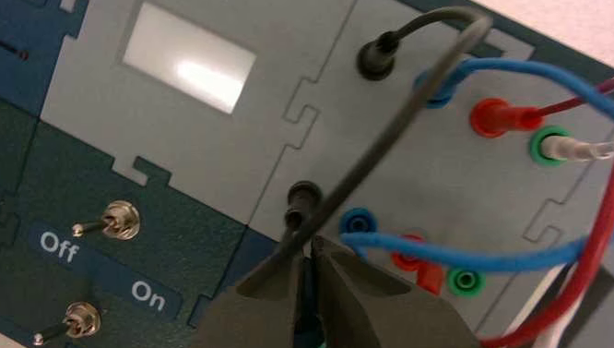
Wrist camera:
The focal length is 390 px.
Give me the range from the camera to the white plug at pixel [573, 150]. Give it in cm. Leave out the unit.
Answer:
12.8
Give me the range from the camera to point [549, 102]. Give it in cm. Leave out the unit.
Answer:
14.1
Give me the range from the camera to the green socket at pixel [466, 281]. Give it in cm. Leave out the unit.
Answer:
15.5
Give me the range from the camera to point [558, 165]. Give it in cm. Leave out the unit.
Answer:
14.6
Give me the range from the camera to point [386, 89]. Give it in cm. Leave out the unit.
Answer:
14.6
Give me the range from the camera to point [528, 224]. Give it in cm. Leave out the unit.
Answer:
15.0
